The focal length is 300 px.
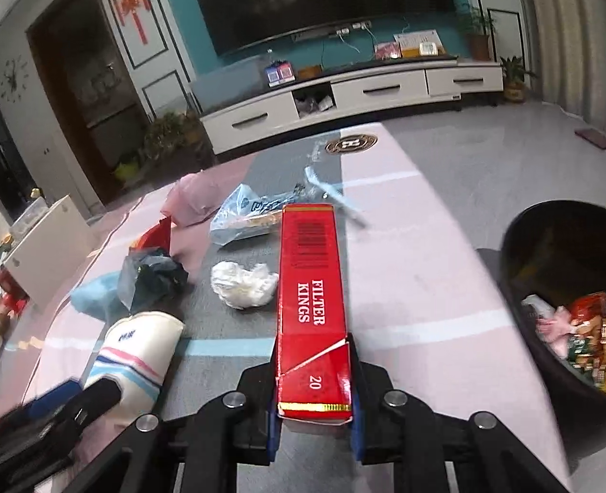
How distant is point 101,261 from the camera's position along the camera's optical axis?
0.402 m

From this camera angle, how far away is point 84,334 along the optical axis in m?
0.271

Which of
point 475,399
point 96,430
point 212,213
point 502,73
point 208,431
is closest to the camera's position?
point 208,431

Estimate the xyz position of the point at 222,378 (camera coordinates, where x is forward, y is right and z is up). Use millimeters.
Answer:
(185, -57, -90)

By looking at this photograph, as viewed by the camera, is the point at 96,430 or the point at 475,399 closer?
the point at 475,399

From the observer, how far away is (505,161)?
1.019m

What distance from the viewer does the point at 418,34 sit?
1.515 meters

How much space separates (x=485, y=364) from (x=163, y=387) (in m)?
0.224

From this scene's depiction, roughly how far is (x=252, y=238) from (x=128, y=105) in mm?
3615

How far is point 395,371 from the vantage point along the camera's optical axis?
0.507 feet

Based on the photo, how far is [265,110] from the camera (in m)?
1.652

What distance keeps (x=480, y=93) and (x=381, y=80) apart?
0.765 metres

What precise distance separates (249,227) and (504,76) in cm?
233.8

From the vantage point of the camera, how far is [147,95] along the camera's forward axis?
1.788 meters

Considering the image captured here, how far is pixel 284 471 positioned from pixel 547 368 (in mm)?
157

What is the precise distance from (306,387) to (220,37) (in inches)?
83.23

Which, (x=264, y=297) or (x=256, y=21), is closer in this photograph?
(x=264, y=297)

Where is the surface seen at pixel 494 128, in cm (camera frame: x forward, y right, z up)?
(129.8, 104.8, 68.2)

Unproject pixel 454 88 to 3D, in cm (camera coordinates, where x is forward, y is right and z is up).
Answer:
(150.7, 94.1, 102.9)

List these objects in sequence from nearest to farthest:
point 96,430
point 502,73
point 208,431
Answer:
point 208,431, point 96,430, point 502,73

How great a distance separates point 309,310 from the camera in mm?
96

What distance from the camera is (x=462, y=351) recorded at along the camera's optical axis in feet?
0.487
